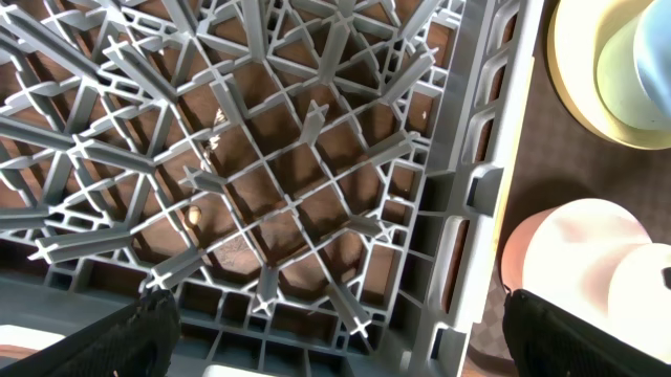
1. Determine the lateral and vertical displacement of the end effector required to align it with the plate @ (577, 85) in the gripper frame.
21.3cm right; 2.3cm up
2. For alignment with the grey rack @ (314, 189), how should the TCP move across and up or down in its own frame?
1.8cm left; 4.3cm down
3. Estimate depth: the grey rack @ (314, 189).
26.3cm
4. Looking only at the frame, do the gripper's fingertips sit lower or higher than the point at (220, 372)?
higher
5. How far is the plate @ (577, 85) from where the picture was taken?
30.0cm
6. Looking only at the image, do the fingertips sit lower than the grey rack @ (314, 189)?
yes
